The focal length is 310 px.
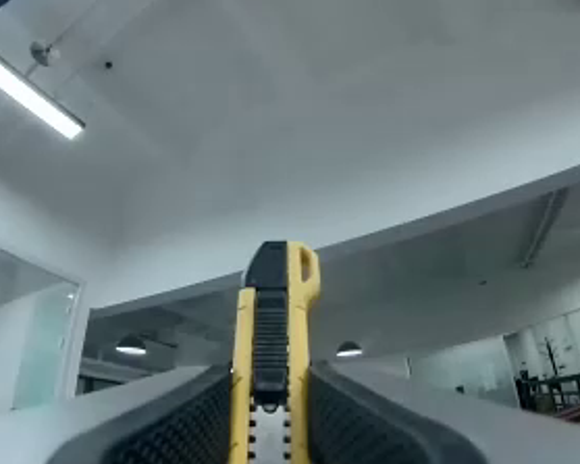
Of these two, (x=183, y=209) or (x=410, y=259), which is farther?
(x=410, y=259)

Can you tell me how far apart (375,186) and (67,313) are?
3.113 metres

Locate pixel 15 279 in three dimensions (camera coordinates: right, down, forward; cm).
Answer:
(-272.9, 52.0, 249.0)

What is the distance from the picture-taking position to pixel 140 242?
3.073m

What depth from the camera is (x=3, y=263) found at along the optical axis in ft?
7.643

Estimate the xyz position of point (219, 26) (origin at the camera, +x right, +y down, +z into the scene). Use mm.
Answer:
(-568, -1710, 2263)

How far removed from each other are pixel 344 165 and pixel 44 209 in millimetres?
3022

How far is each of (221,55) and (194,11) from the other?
45.0cm

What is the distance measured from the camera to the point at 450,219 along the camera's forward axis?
1867 millimetres

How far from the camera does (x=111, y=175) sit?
3.473 metres

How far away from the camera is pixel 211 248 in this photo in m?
2.545

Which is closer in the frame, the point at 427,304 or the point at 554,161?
the point at 554,161

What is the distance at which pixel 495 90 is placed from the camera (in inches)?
77.89

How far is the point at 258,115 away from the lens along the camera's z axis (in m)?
3.015

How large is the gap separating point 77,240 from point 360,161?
298.7cm

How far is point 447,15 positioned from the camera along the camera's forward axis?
7.326 feet

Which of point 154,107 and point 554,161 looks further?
point 154,107

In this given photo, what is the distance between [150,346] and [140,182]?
3.654m

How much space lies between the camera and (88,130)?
9.450 ft

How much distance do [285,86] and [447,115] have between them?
4.920 ft

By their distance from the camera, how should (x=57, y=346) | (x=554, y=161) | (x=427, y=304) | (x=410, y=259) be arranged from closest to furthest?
(x=554, y=161) < (x=57, y=346) < (x=410, y=259) < (x=427, y=304)

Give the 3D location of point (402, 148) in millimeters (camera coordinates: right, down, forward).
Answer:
(804, -584, 2141)

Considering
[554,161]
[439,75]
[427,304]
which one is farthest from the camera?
[427,304]
